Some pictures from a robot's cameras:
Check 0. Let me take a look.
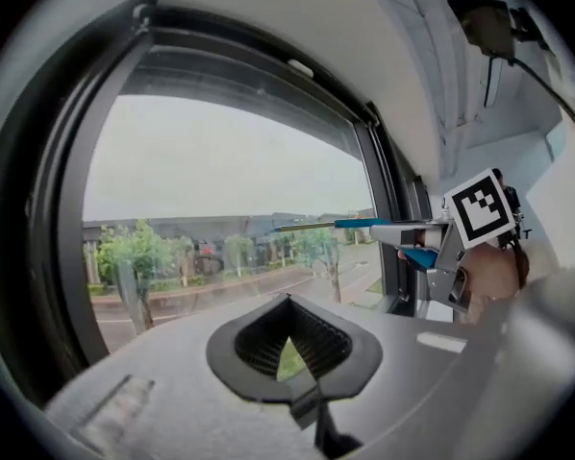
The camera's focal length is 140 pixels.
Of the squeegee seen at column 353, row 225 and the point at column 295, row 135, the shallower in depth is the squeegee seen at column 353, row 225.
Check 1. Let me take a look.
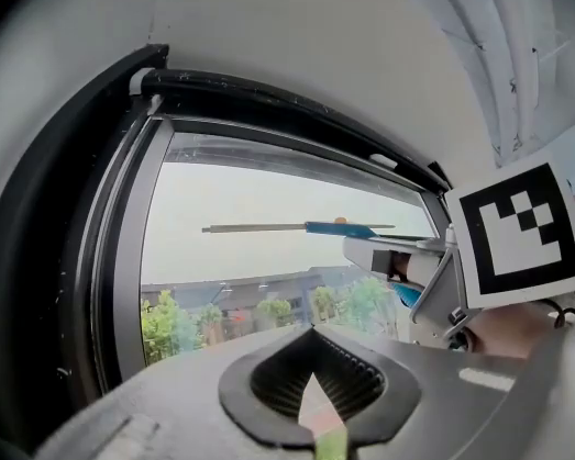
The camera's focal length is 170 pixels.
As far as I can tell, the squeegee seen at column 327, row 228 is 198mm from the camera.
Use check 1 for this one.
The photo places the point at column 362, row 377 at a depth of 54mm.
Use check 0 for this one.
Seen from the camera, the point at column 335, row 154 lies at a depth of 436mm.
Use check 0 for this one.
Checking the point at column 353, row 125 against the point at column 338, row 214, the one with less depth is the point at column 338, row 214.
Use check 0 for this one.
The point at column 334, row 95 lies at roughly 340mm from the camera.
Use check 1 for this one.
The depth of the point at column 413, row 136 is 397mm.
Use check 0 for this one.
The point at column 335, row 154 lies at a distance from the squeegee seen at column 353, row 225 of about 318mm.
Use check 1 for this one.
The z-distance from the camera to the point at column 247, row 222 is 244mm.
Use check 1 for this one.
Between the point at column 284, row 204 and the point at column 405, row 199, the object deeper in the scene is the point at column 405, row 199.
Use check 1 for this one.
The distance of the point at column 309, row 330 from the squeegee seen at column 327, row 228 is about 131mm.
